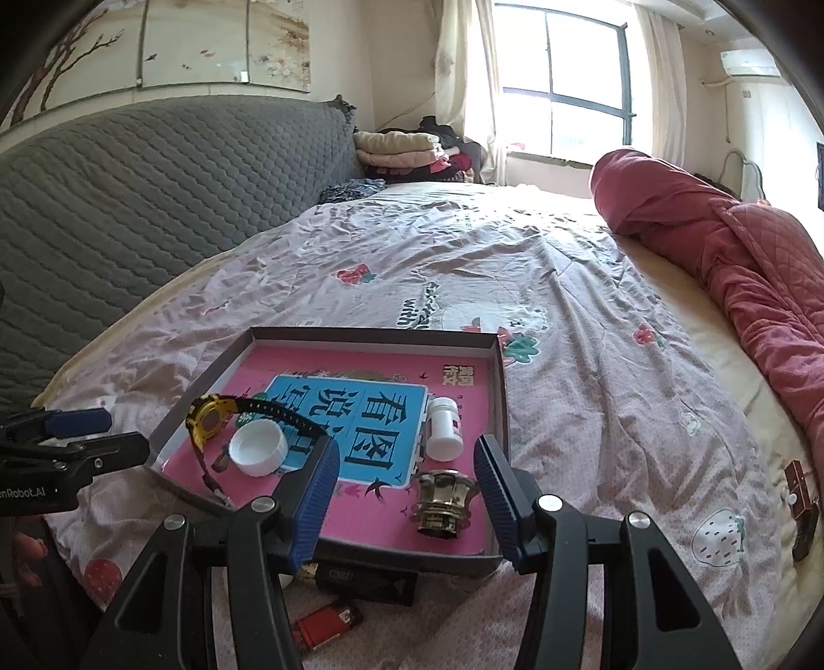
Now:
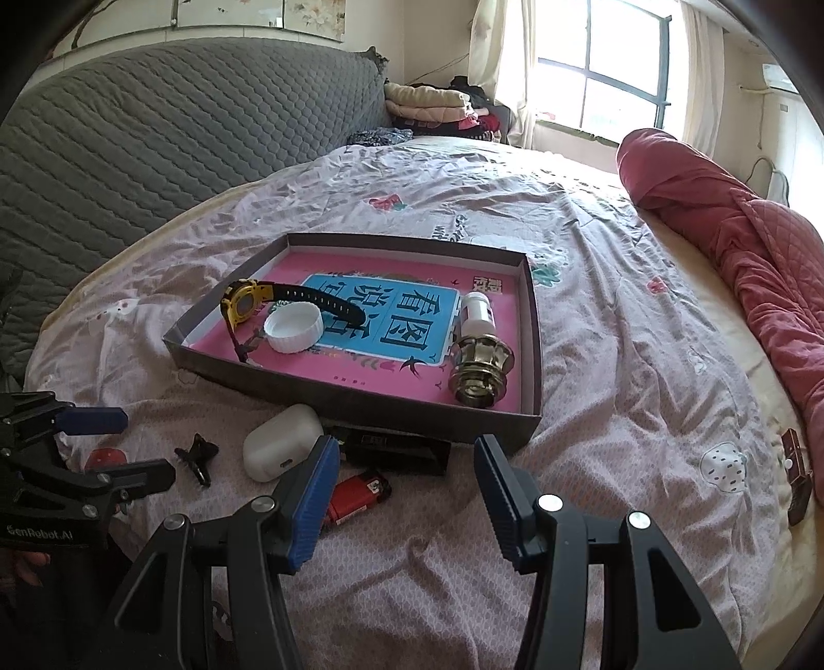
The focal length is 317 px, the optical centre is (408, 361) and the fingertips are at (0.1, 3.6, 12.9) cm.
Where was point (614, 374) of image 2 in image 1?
[597, 465]
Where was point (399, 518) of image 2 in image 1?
[372, 642]
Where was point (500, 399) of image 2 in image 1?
[464, 529]
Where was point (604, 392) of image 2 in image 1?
[583, 495]
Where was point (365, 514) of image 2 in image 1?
[340, 638]
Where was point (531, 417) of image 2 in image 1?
[493, 558]
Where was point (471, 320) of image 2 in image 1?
[435, 437]
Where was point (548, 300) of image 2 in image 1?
[524, 383]
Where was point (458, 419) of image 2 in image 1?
[418, 561]
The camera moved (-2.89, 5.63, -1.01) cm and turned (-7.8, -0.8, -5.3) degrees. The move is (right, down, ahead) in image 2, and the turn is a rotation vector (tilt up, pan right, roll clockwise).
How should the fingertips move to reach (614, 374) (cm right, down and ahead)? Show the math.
In image 1: (597, 465)
Lens distortion: too large to triangulate
Depth by eye ~ 22.1 cm
Right of the camera ~ 16.9 cm
Down from the camera ~ 1.1 cm
Offset = (right, down, depth) - fingertips = (16.9, 1.1, 22.1) - (0.1, 3.6, 12.9) = (16.8, -2.5, 9.2) cm
Is that point where the fingertips would close? no
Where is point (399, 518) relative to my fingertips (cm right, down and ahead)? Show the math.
In image 1: (372, 642)
Lens distortion: too large to triangulate
Depth by eye ~ 16.2 cm
Right of the camera ~ -0.5 cm
Down from the camera ~ 8.8 cm
Offset = (right, down, depth) - fingertips = (-0.5, 8.8, 16.2) - (0.1, 3.6, 12.9) = (-0.6, 5.2, 3.3) cm
Is that point where the fingertips would close? no
